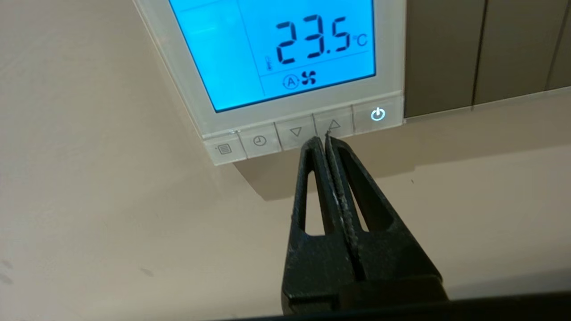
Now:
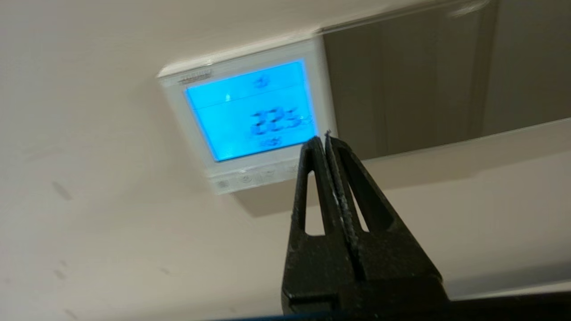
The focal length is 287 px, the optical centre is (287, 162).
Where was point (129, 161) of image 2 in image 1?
[81, 116]
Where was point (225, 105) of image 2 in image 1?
[228, 5]
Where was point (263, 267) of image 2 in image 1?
[277, 266]
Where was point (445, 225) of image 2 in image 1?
[519, 209]
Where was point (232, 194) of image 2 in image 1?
[238, 165]
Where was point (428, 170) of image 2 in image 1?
[517, 131]
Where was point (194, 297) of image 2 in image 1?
[188, 302]
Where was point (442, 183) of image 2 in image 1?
[531, 151]
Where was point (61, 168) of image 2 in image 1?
out of view
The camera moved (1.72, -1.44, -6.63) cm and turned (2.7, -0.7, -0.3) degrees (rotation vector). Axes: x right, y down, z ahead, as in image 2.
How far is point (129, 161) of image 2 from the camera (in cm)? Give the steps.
In image 1: (81, 116)
Lens distortion: small
With the camera's turn undone = (81, 116) rotated by (-2.7, 0.7, 0.3) degrees = (88, 129)
Parallax in x = 88 - 129 = -41 px
Pixels from centre = 88 - 287 = -199 px
Depth = (focal length * move right - pixels from centre * move ahead) / parallax = (287 * 1.72 - (-199) * (-6.63)) / (-41) = (493.64 - 1319.37) / (-41) = -825.73 / (-41) = 20.1 cm
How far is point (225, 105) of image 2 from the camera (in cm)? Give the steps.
In image 1: (228, 5)
Lens distortion: small
With the camera's turn undone = (228, 5) rotated by (-2.7, 0.7, 0.3) degrees = (234, 22)
Parallax in y = 22 - 105 = -83 px
Pixels from centre = 22 - 162 = -140 px
Depth = (focal length * move down - pixels from centre * move ahead) / parallax = (287 * (-1.44) - (-140) * (-6.63)) / (-83) = (-413.28 - 928.2) / (-83) = -1341.48 / (-83) = 16.2 cm
